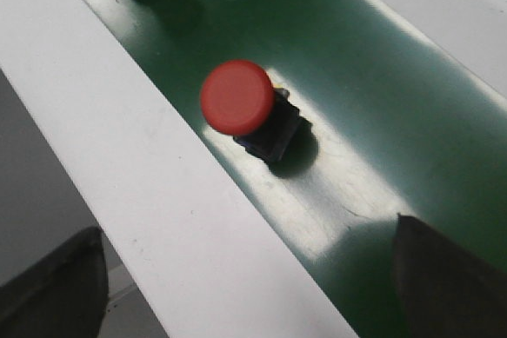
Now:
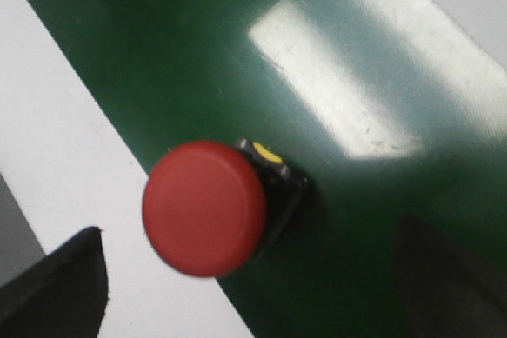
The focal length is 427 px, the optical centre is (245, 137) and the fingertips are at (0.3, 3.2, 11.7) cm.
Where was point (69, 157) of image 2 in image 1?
[128, 158]
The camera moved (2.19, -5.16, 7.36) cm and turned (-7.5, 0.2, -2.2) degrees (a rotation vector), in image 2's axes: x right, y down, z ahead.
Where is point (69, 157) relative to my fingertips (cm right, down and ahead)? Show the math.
Same point in image 1: (128, 158)
Lens distortion: small
Corrected for the turn = (128, 158) rotated by (7.5, -0.2, 2.2) degrees = (126, 97)
Shift in y = 97 - 157 = -60 px
Pixels from centre = 97 - 137 = -40 px
Depth = (focal length * move down - pixels from centre * move ahead) / shift = (427 * (-5.16) - (-40) * 7.36) / (-60) = (-2203.32 - (-294.4)) / (-60) = -1908.92 / (-60) = 31.8 cm
Right of the camera = (x - centre x) * depth / focal length = (69 - 245) * 31.8 / 427 = -13.1 cm
Down from the camera = (y - centre y) * depth / focal length = (157 - 137) * 31.8 / 427 = 1.5 cm
Offset = (right, down, depth) - fingertips = (-13.1, 1.5, 31.8) - (0.3, 3.2, 11.7) = (-13.4, -1.7, 20.1) cm
Would closing now pinch that exact spot? no
